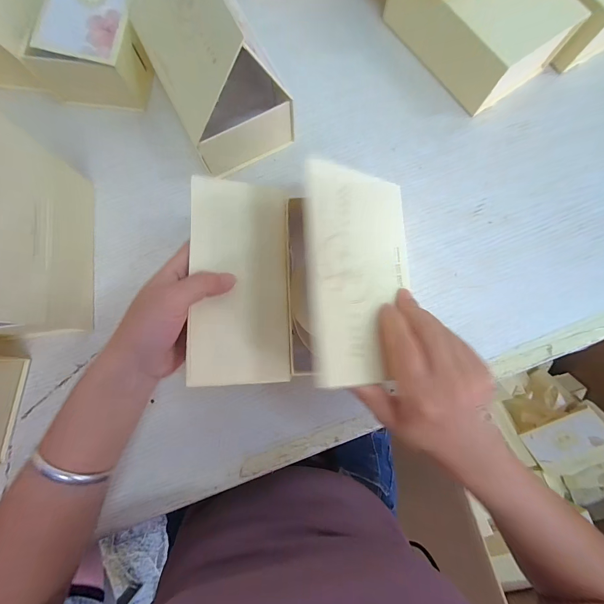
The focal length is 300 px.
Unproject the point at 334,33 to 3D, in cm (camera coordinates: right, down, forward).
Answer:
(3.7, -31.7, 35.5)

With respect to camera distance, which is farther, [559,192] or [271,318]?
[559,192]

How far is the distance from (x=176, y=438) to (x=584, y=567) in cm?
34.7

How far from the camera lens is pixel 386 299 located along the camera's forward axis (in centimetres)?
23.2

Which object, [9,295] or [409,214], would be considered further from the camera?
[409,214]

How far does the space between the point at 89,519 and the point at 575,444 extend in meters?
0.927

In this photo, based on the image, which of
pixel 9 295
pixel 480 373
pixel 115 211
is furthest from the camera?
pixel 115 211

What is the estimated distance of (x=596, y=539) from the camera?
0.248 meters

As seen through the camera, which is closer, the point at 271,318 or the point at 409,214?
the point at 271,318

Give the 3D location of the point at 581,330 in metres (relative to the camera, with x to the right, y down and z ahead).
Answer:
(0.270, 0.027, 0.301)

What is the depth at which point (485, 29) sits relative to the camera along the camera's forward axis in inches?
12.06

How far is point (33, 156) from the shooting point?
246 mm

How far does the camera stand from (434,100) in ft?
1.094

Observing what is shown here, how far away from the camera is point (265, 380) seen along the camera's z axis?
0.230m

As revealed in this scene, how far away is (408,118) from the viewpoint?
334mm

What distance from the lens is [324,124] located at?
33.4cm

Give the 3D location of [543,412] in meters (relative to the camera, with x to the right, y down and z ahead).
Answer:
(0.599, 0.275, 0.773)

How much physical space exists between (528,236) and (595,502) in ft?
3.327

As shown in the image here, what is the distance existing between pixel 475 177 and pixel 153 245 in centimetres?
35.6

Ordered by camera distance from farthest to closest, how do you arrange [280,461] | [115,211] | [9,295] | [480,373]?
[115,211]
[280,461]
[9,295]
[480,373]

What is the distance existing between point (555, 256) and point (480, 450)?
226 mm

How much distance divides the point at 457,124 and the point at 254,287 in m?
0.294

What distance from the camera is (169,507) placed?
0.279 m
